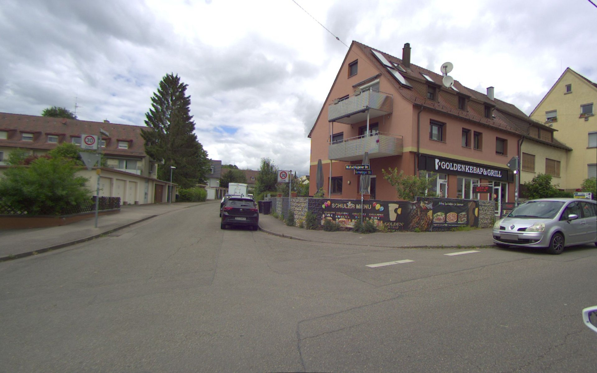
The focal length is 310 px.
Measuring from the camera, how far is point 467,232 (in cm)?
1188

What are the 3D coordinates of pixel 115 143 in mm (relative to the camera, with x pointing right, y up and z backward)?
(-27138, 6323, -44812)

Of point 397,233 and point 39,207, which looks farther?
point 39,207

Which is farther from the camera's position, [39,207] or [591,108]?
[591,108]

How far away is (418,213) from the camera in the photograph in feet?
42.1

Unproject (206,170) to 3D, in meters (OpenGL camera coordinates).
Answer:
(-21.45, 3.91, -69.89)

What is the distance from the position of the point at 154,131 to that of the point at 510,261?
153 feet

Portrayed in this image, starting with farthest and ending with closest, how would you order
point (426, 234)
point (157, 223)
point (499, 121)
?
point (499, 121), point (157, 223), point (426, 234)

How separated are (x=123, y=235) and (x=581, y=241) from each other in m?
15.8

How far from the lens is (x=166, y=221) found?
15638 mm

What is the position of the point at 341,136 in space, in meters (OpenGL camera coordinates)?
(3.24, 3.99, -24.37)

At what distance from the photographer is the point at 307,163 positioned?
28243 mm

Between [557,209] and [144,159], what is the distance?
48271 mm

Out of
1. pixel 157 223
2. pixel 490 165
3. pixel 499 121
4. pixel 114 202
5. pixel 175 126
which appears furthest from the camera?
pixel 175 126

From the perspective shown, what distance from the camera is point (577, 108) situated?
97.4 feet

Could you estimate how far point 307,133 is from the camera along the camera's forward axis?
93.9 ft

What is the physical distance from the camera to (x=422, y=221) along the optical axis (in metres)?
12.9

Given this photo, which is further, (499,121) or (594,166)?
(594,166)

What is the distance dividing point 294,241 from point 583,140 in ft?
110

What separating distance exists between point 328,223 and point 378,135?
7.35 m

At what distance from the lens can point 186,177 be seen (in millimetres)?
50820

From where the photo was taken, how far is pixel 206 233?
458 inches

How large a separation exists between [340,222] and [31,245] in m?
10.3
